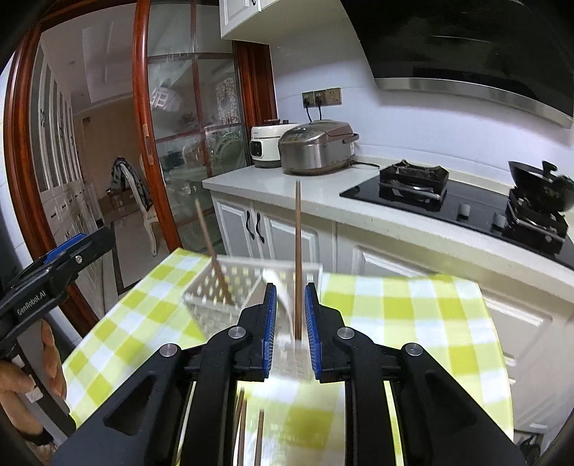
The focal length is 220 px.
Depth of pixel (315,76) minus depth of pixel (419,376), in metres?
Answer: Approximately 0.930 m.
Quick one: depth of pixel (207,287), in metres?
Answer: That's 0.267 m.
Looking at this photo, would you say pixel (100,194) is nearer to the camera than pixel (264,374)?
Answer: no
How far is pixel (456,333) from pixel (207,287), in metres?
Answer: 0.400 m
Which of these is closer to the viewer: pixel (456,333) or pixel (451,300)?
Answer: Pixel (456,333) is the nearer one.
